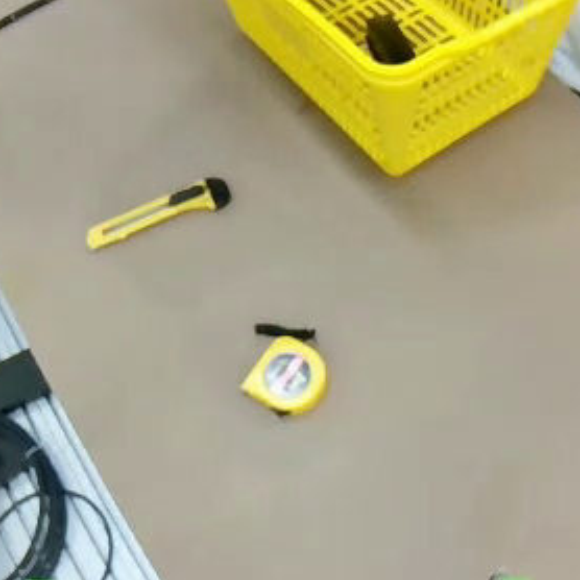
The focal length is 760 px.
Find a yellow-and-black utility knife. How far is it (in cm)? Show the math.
Location: (211, 192)
Endpoints: (87, 235), (228, 188)
Apparent span = √((228 - 87)² + (235 - 188)²) = 149 px
True span ≈ 14.3 cm
Depth = focal length · true span / apparent span = 760 · 14.3 / 149 = 72.9 cm
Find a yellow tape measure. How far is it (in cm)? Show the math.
Location: (291, 380)
Endpoints: (256, 362), (325, 380)
Apparent span = √((325 - 256)² + (380 - 362)²) = 71 px
True span ≈ 5.9 cm
Depth = focal length · true span / apparent span = 760 · 5.9 / 71 = 63.2 cm
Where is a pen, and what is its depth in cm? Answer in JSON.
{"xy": [3, 23], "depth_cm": 86.2}
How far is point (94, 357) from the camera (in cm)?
67.3
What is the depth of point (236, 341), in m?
0.659
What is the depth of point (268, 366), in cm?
62.4
